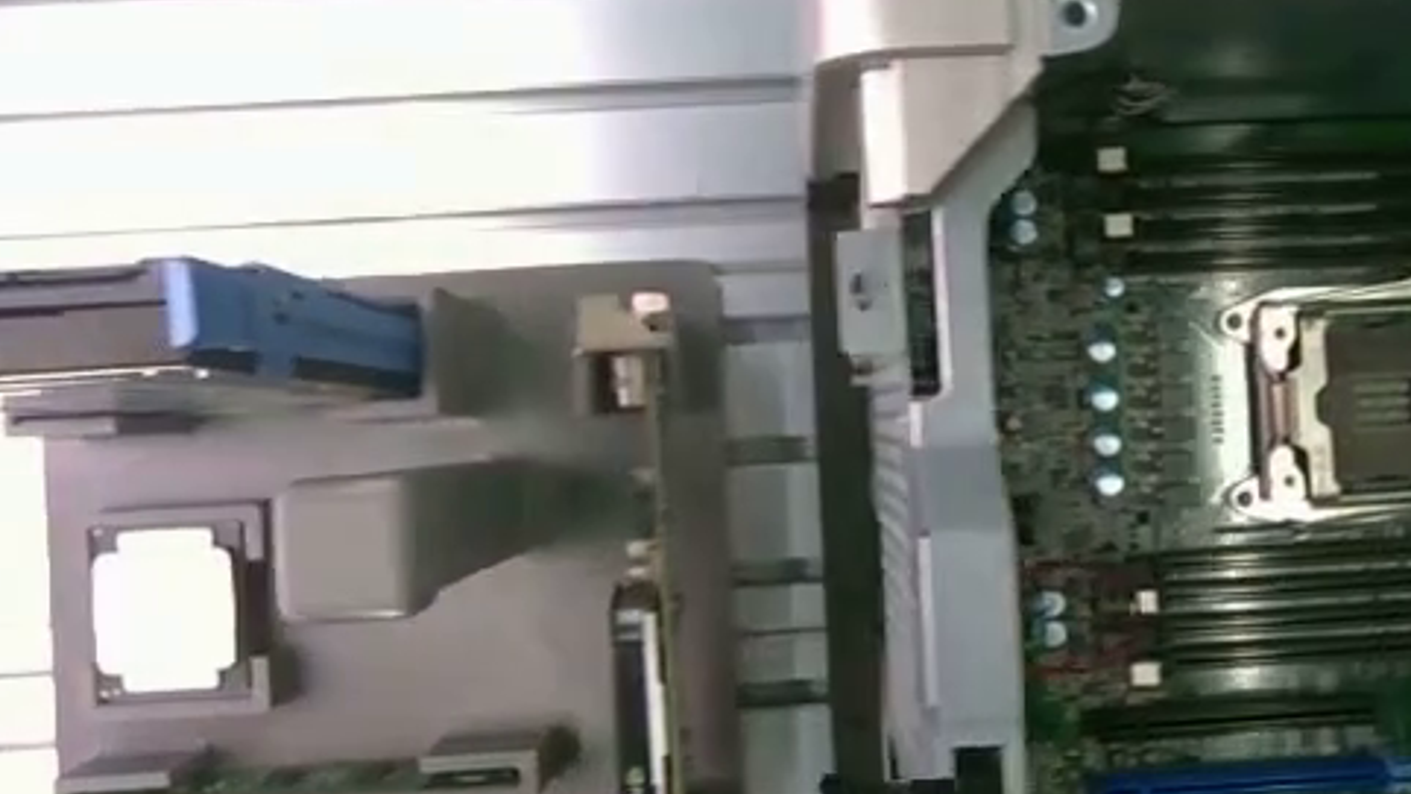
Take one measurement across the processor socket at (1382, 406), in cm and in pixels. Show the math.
True size ≈ 7.3 cm
Edges: (1377, 284), (1387, 512)
Apparent size = √((1387 - 1377)² + (512 - 284)²) = 228 px
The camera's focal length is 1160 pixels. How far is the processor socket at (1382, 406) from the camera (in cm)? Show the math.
Depth = focal length · true size / apparent size = 1160 · 7.3 / 228 = 37.1 cm
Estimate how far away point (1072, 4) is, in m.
0.22
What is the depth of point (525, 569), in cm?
36.8
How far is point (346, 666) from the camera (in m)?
0.36
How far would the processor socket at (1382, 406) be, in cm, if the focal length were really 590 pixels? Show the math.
Depth = focal length · true size / apparent size = 590 · 7.3 / 228 = 18.9 cm
